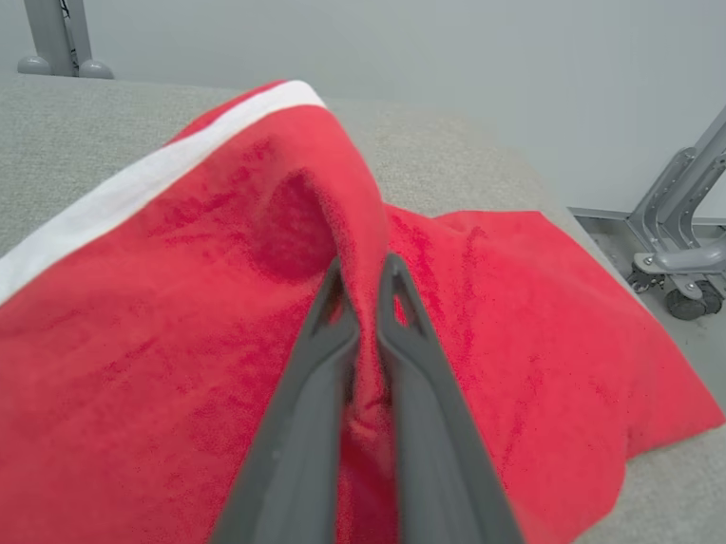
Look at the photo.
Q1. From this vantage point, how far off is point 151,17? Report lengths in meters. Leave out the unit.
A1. 0.563

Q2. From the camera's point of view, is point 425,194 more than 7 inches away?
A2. yes

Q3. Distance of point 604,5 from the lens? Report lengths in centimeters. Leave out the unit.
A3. 61.5

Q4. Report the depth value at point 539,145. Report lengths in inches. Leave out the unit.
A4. 30.5

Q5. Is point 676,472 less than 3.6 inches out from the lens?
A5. no

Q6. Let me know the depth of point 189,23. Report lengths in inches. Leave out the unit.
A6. 22.6

